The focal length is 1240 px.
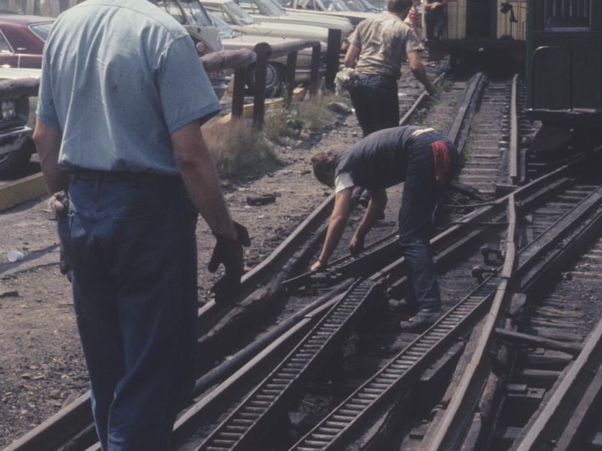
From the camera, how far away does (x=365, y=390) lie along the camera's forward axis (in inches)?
242

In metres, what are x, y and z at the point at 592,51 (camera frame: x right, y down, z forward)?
(3.54, -2.11, 14.98)

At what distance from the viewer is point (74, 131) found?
4060mm

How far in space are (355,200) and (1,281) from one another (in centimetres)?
359

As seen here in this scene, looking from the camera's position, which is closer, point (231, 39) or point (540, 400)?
point (540, 400)

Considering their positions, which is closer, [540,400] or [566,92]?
[540,400]

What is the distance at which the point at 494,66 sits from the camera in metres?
29.5

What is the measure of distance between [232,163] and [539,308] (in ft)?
19.7

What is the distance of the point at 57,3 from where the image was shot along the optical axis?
17691mm

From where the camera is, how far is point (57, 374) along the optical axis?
6750 millimetres

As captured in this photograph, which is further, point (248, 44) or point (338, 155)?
point (248, 44)

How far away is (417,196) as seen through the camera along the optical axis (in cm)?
797

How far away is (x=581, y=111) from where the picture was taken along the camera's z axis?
14966mm

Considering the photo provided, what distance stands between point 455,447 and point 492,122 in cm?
1444

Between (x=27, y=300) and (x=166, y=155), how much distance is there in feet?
14.7

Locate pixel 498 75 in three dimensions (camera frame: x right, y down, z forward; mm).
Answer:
(4487, -3401, 28073)

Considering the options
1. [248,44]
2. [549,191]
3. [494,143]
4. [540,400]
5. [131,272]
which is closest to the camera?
[131,272]

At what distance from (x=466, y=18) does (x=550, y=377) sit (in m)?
23.6

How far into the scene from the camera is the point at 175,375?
417cm

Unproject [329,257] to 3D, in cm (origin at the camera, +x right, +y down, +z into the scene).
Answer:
(19, 22, 838)

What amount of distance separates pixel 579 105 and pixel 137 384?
11.9 meters

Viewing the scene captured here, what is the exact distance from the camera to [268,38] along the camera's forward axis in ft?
78.8

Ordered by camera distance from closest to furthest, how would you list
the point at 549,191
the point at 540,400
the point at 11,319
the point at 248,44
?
1. the point at 540,400
2. the point at 11,319
3. the point at 549,191
4. the point at 248,44
